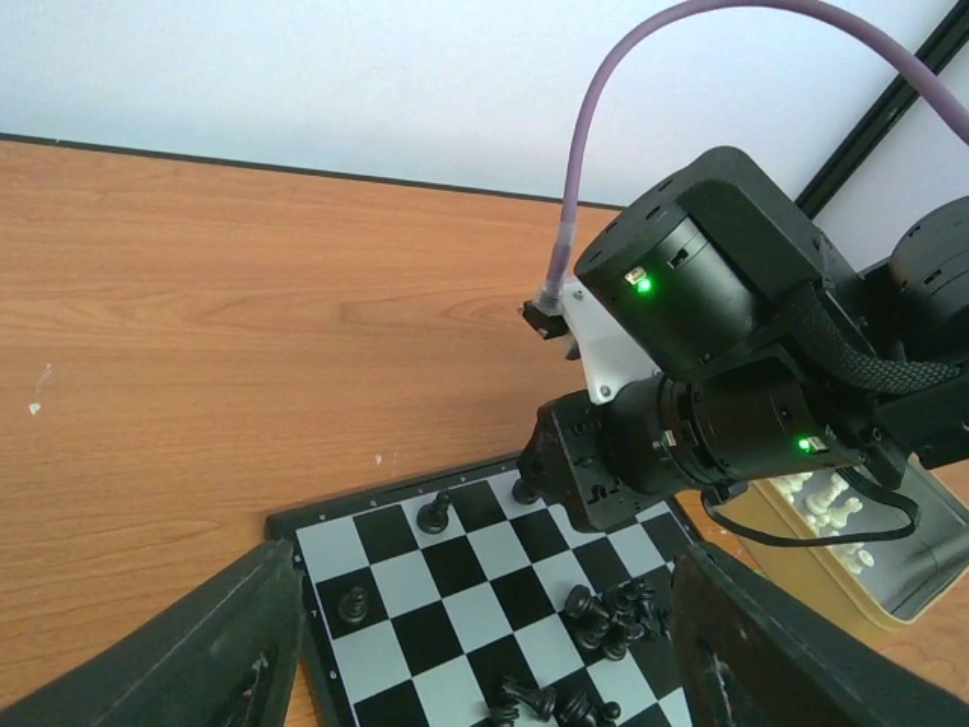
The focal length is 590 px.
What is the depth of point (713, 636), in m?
0.079
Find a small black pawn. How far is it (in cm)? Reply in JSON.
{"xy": [539, 700], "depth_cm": 30.0}
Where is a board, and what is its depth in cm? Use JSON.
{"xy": [465, 614], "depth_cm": 33.0}
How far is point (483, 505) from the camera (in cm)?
38.2
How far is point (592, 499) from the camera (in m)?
0.279
